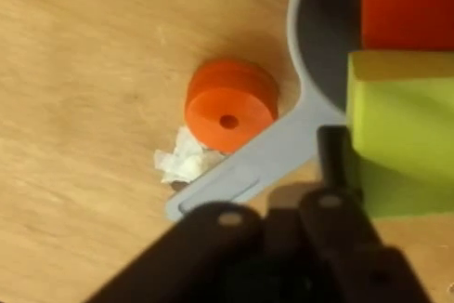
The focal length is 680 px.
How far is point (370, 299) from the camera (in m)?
0.092
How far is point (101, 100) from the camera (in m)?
0.293
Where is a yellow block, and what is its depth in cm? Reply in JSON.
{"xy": [413, 90], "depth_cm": 15.2}
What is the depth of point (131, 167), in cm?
31.8
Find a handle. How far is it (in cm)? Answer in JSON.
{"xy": [281, 148], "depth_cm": 22.1}
